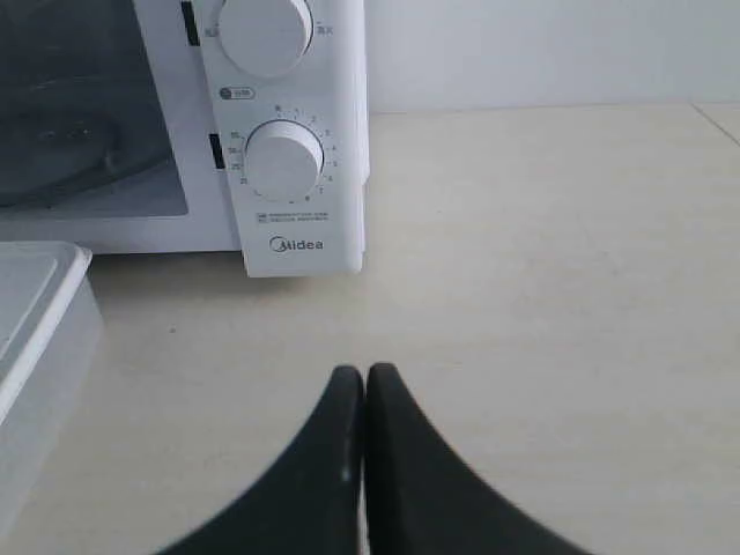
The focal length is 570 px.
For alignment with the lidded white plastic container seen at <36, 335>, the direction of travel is left.
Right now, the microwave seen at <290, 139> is 22.8 cm from the gripper tips.
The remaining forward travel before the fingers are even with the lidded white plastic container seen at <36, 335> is 16.6 cm.
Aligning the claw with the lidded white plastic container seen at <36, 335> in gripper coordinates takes 17.0 cm to the left and 7.2 cm down.
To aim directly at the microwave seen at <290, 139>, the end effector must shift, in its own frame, up.
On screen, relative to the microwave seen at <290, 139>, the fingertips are lower.
